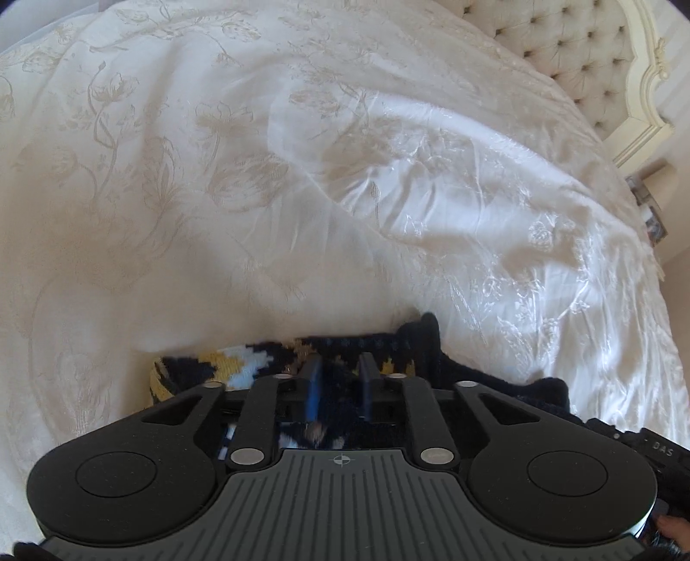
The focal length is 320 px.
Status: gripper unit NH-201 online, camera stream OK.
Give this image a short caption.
Gripper over a dark patterned knit on a bed
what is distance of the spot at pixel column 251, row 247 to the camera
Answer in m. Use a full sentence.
From the lens, the spot at pixel column 251, row 247 is about 0.178 m away.
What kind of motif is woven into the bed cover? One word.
Floral
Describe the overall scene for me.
A wrist or hand-held camera looks down at a bed with a shiny cream cover, with a black and grey gripper along the bottom edge. A dark knitted item with yellow and white patterning lies on the bed by the gripper's jaws. A tufted cream headboard and what looks like a lampshade and a picture frame are at the upper right.
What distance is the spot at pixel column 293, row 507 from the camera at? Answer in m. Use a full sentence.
The spot at pixel column 293, row 507 lies at roughly 0.048 m from the camera.
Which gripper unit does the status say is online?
The status says gripper unit NH-201 is online.
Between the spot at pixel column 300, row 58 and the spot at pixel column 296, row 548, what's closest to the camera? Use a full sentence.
Checking the spot at pixel column 300, row 58 against the spot at pixel column 296, row 548, the one with less depth is the spot at pixel column 296, row 548.
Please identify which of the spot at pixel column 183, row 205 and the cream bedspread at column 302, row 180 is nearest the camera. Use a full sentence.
Of the spot at pixel column 183, row 205 and the cream bedspread at column 302, row 180, the camera is closer to the spot at pixel column 183, row 205.
